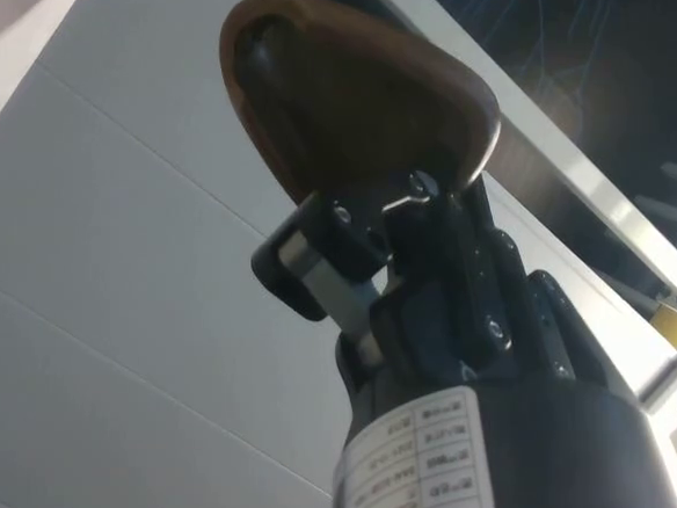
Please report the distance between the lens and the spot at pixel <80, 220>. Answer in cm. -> Around 128.5 cm
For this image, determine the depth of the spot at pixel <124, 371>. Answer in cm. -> Around 138.5 cm
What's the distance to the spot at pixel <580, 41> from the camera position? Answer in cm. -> Around 302.4 cm
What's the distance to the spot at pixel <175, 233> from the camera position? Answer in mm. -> Around 1334 mm
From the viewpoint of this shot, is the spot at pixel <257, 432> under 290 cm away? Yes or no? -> Yes
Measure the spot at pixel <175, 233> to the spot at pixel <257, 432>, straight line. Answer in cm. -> Around 47.1 cm
